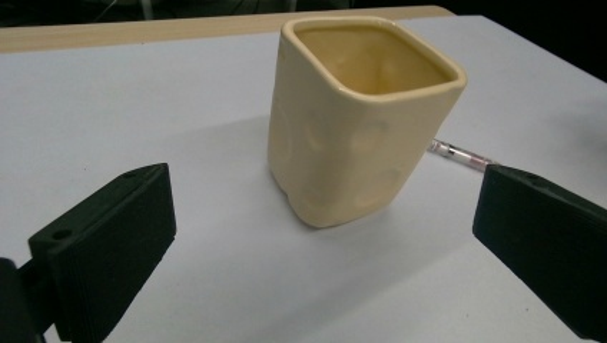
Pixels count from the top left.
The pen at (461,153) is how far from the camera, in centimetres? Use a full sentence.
The range from the camera to the pen at (461,153) is 28.1 centimetres.
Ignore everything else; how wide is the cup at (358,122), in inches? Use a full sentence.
The width of the cup at (358,122) is 3.9 inches.
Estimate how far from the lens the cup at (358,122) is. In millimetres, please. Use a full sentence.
The range from the camera to the cup at (358,122) is 141 millimetres.
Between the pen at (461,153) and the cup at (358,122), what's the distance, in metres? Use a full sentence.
Between the pen at (461,153) and the cup at (358,122), the distance is 0.184 metres.
